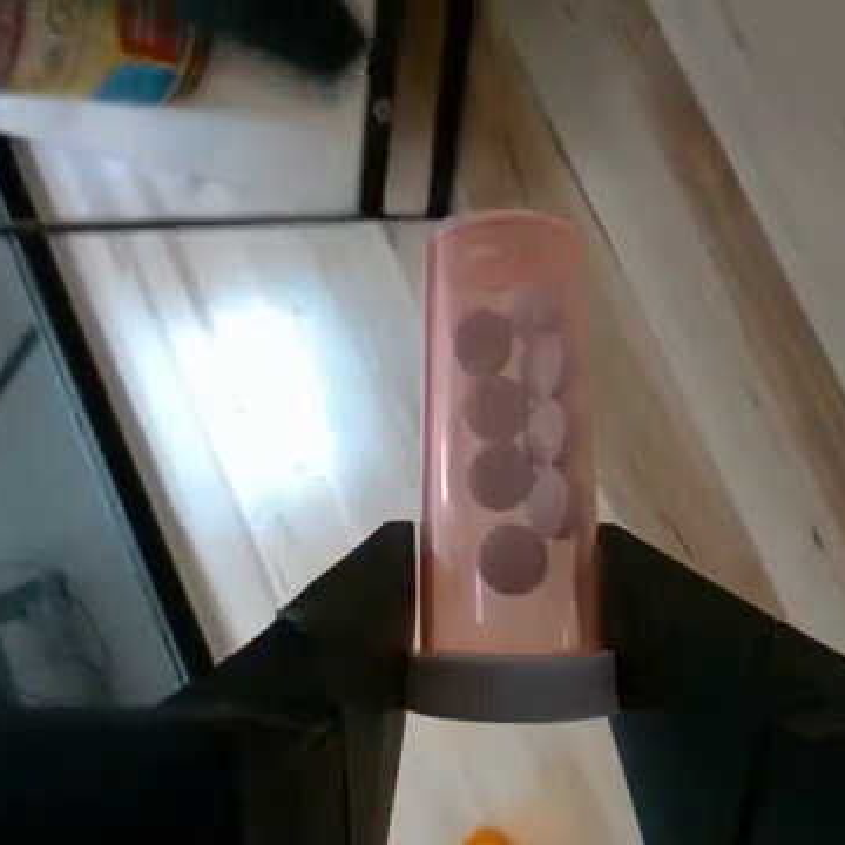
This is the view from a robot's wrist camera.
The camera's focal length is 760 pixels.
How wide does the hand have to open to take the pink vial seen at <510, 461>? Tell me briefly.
For the pink vial seen at <510, 461>, the width is 2.1 centimeters.

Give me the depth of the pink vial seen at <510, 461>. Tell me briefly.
Looking through the camera, the pink vial seen at <510, 461> is about 9.3 centimeters away.

